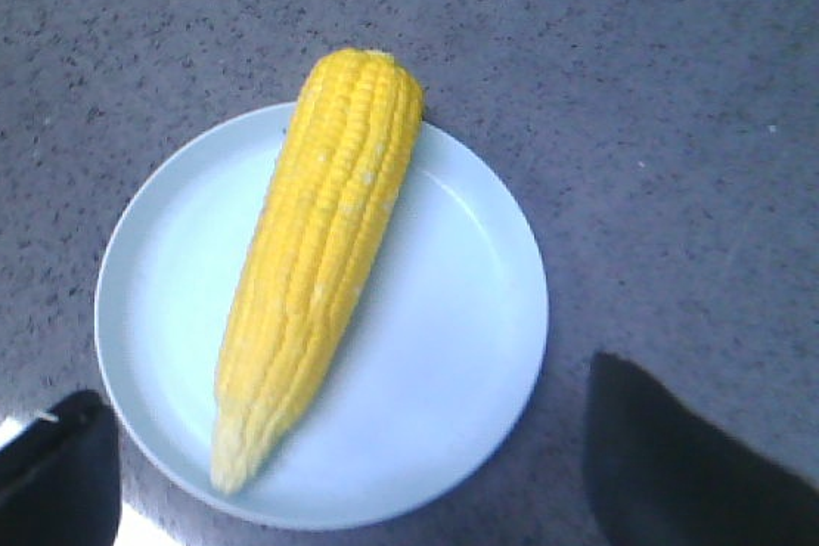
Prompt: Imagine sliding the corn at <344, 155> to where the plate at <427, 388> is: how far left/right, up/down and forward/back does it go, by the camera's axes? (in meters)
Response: 0.034 m to the right, then 0.093 m down, then 0.024 m forward

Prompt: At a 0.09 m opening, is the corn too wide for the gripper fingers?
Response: no

